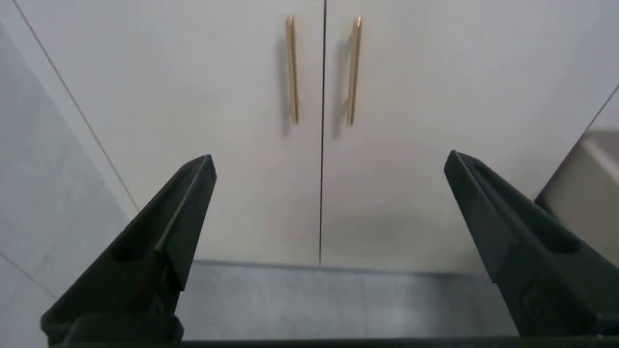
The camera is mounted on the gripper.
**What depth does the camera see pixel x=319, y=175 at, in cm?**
Depth: 54.2cm.

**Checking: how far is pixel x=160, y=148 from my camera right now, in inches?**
Roughly 20.3in.

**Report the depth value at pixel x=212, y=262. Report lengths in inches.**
Somewhere near 34.5in.

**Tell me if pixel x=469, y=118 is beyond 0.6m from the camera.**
no

